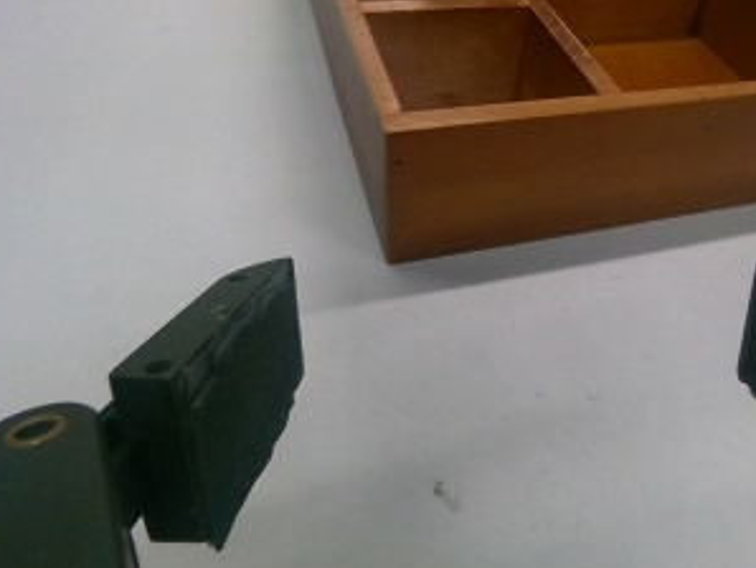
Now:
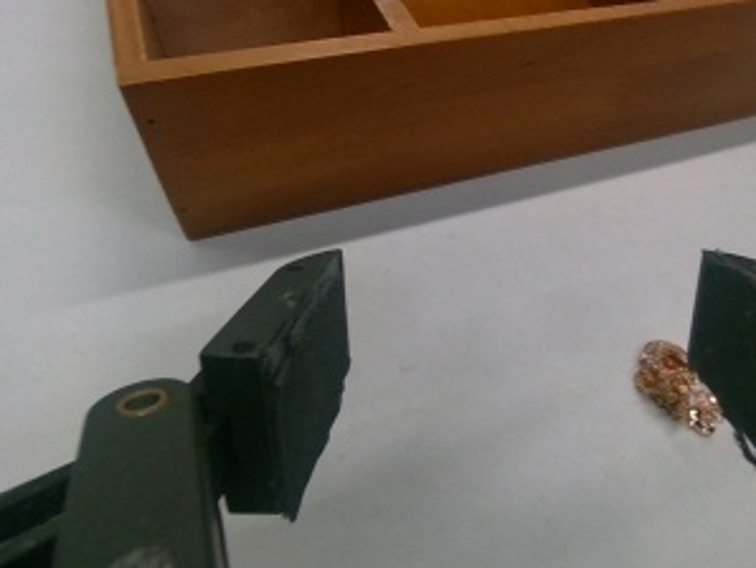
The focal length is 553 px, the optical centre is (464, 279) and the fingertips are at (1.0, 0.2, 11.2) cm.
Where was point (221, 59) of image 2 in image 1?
[463, 114]
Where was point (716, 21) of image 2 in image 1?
out of view
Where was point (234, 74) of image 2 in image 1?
[473, 128]
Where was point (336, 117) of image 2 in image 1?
[539, 166]
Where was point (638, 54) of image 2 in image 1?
out of view
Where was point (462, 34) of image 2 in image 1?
[661, 100]
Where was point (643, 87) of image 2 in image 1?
out of view
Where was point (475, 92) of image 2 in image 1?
[657, 149]
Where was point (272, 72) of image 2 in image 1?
[503, 127]
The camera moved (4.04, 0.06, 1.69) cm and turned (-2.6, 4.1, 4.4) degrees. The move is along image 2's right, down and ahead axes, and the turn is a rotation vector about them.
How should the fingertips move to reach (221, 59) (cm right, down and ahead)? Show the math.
In image 1: (463, 114)
Lens distortion: small
With the camera's turn undone = (463, 114) rotated by (2.6, -4.1, -4.4) degrees = (409, 88)
Parallax in x = 409 − 221 = 188 px
Pixels from centre = 409 − 464 = -55 px
Depth = (focal length × move right − pixels from centre × move ahead) ÷ parallax = (553 × 4.04 − (-55) × 1.69) ÷ 188 = (2234.12 − (-92.95)) ÷ 188 = 2327.07 ÷ 188 = 12.4 cm
Right of the camera = (x − centre x) × depth ÷ focal length = (221 − 464) × 12.4 ÷ 553 = -5.4 cm
Down from the camera = (y − centre y) × depth ÷ focal length = (59 − 279) × 12.4 ÷ 553 = -4.9 cm
From the fingertips = (right, down, depth) − fingertips = (-5.4, -4.9, 12.4) − (1.0, 0.2, 11.2) = (-6.4, -5.1, 1.2) cm
Between the fingers? no
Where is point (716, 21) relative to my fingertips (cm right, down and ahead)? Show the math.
In image 1: out of view, so can't triangulate
Depth ≈ 16.9 cm
Right of the camera ≈ 7.8 cm
Down from the camera ≈ -8.0 cm
From the fingertips = (right, down, depth) − fingertips = (7.8, -8.0, 16.9) − (1.0, 0.2, 11.2) = (6.8, -8.2, 5.7) cm
Between the fingers? no
